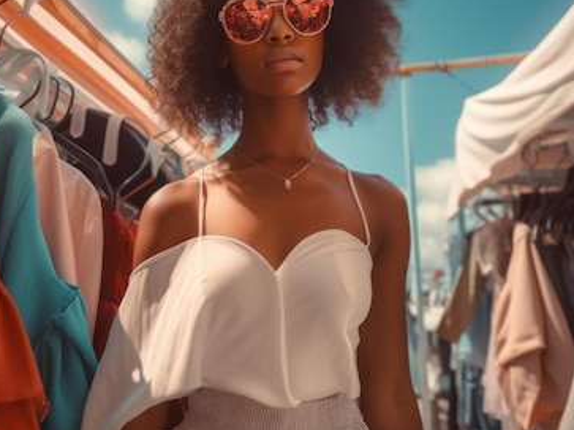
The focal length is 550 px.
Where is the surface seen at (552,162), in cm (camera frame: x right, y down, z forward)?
(130, -27, 289)

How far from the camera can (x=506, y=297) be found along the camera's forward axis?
2158 millimetres

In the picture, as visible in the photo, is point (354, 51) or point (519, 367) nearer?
point (354, 51)

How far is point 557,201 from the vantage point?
212 cm

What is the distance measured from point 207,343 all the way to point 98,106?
47.9 inches

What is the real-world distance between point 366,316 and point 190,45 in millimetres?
592

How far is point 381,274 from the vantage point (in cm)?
93

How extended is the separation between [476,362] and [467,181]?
112 centimetres

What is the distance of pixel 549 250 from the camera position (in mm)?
2144

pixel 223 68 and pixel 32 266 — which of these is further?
pixel 223 68

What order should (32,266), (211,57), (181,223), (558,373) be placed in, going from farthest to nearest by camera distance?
1. (558,373)
2. (211,57)
3. (181,223)
4. (32,266)

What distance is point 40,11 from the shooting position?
137 centimetres

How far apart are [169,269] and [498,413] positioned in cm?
207

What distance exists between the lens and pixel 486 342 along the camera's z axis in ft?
9.64

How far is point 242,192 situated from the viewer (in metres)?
0.88

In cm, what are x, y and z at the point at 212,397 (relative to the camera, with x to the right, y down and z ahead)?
(-11, 27, 82)

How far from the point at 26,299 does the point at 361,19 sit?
80 cm

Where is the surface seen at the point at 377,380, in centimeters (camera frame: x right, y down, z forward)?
(14, 26, 90)

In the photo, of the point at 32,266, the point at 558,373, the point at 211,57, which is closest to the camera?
the point at 32,266

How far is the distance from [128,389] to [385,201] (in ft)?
1.67

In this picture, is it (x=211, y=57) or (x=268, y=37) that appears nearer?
(x=268, y=37)

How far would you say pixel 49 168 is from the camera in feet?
2.89

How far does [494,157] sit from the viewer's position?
2.07 metres
